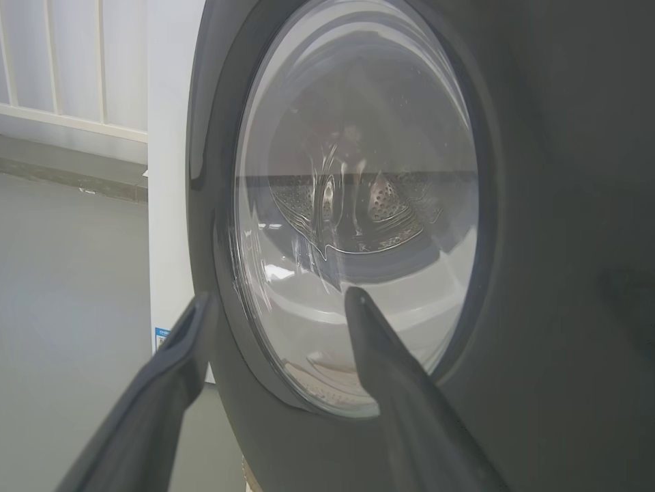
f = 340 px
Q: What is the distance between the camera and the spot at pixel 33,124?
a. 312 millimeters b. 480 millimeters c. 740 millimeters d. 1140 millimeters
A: d
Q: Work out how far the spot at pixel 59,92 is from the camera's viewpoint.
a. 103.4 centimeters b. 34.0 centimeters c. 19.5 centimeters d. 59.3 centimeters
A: a
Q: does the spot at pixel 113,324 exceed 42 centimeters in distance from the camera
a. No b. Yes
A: b
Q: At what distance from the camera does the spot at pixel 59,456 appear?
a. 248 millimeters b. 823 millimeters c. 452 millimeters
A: c
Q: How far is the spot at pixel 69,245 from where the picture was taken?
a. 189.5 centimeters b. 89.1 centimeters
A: b
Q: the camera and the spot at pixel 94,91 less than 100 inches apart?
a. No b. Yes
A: b
